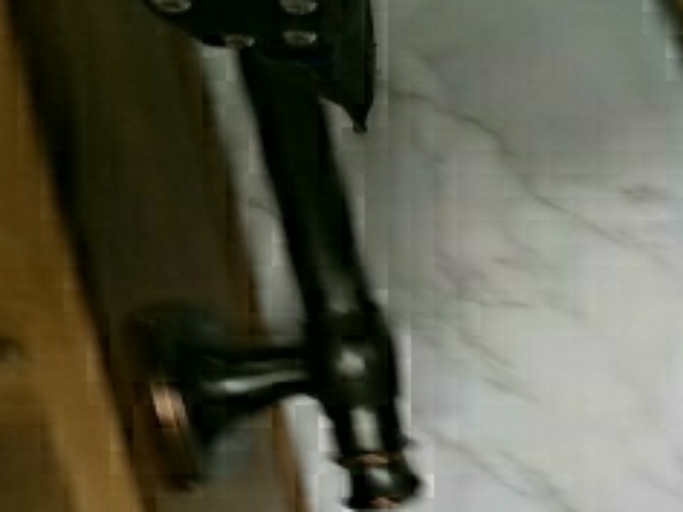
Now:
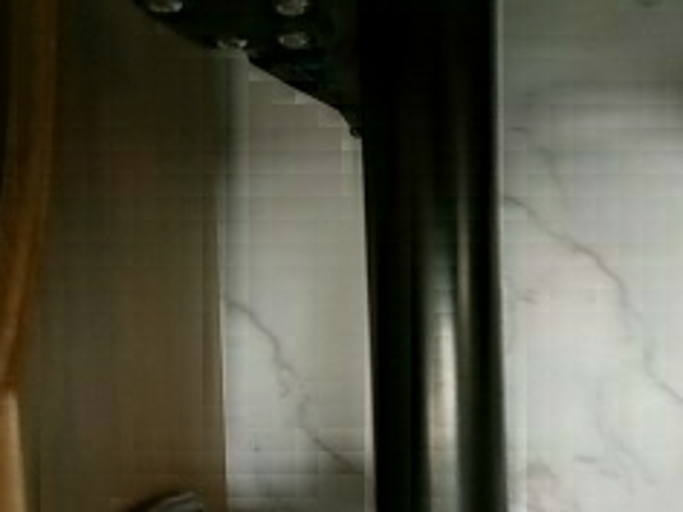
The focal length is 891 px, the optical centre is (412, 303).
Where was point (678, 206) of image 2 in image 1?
[528, 76]
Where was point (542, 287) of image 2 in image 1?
[449, 151]
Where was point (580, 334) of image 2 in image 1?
[480, 177]
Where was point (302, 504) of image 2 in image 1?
hidden
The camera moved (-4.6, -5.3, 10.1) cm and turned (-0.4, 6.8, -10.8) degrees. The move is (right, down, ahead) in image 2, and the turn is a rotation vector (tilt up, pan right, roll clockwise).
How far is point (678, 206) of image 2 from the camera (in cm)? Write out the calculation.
In image 1: (528, 76)
Lens distortion: small
Without the rotation = (528, 76) rotated by (0.4, -6.8, 10.8) degrees = (463, 88)
Parallax in x = 463 − 678 = -215 px
Pixels from centre = 463 − 412 = 51 px
Depth = (focal length × move right − pixels from centre × move ahead) / parallax = (891 × (-4.6) − 51 × 10.1) / (-215) = (-4098.6 − 515.1) / (-215) = -4613.7 / (-215) = 21.5 cm
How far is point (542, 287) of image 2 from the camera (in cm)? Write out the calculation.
In image 1: (449, 151)
Lens distortion: small
Without the rotation = (449, 151) rotated by (0.4, -6.8, 10.8) degrees = (372, 144)
Parallax in x = 372 − 542 = -170 px
Pixels from centre = 372 − 412 = -40 px
Depth = (focal length × move right − pixels from centre × move ahead) / parallax = (891 × (-4.6) − (-40) × 10.1) / (-170) = (-4098.6 − (-404)) / (-170) = -3694.6 / (-170) = 21.7 cm
